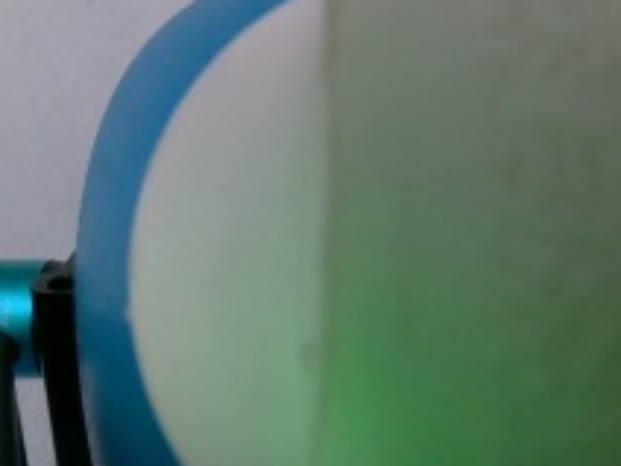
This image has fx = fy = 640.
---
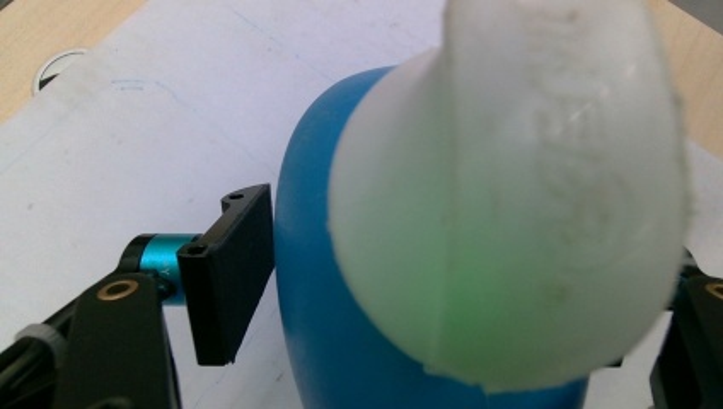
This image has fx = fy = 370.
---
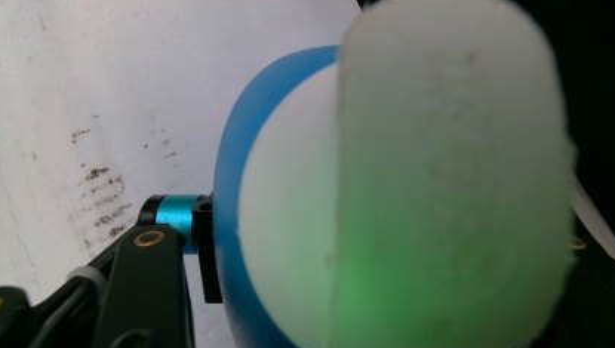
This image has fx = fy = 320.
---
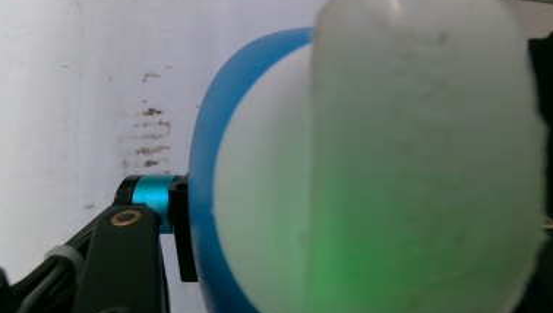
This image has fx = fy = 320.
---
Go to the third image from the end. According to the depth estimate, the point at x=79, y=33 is 11 inches from the camera.
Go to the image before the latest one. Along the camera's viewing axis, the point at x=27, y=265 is 9 inches out.
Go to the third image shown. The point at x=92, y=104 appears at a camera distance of 10 inches.
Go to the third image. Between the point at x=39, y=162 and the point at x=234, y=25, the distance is 7 inches.
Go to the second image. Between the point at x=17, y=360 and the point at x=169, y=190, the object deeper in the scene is the point at x=169, y=190.
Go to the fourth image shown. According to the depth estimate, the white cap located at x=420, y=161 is 3 inches from the camera.
